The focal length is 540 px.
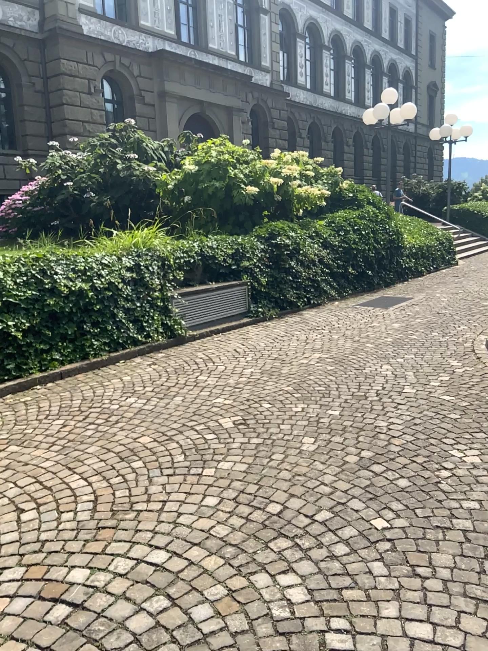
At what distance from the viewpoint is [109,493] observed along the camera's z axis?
3.05 meters

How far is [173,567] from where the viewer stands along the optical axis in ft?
7.85

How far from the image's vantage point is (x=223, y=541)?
258 centimetres

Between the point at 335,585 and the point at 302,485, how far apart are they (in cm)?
85

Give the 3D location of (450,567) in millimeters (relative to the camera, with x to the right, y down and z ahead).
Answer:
(896, 1076, 2340)

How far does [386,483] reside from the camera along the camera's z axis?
3064 mm

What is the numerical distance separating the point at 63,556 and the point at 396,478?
183 cm

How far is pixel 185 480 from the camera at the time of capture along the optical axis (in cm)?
319

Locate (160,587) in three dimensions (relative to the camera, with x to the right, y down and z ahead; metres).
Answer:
(-0.35, 1.13, 2.27)

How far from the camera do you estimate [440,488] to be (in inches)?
117

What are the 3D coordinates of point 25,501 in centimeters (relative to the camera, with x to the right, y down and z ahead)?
(-120, 100, 297)

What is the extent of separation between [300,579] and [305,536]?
1.05 ft

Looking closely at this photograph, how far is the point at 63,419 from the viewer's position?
438 cm

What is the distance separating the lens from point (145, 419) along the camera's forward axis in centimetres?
431

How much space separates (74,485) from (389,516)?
1.77m

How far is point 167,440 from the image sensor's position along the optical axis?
384 centimetres
